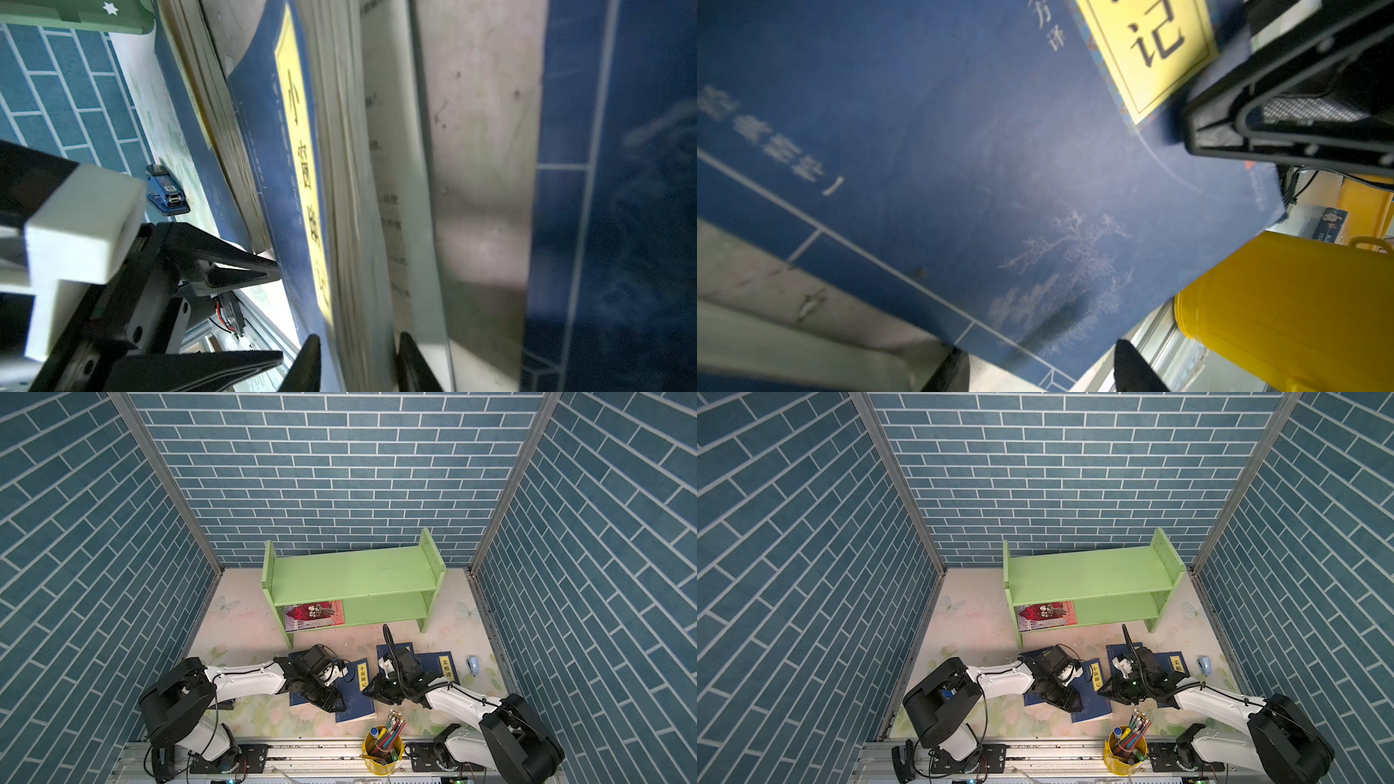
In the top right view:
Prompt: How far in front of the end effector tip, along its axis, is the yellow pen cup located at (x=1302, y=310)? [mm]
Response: 32 mm

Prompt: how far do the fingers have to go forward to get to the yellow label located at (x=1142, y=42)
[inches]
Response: 0.7 in

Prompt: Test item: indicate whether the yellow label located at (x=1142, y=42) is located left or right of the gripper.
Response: right

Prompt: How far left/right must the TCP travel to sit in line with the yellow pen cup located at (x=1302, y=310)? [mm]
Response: right 135 mm

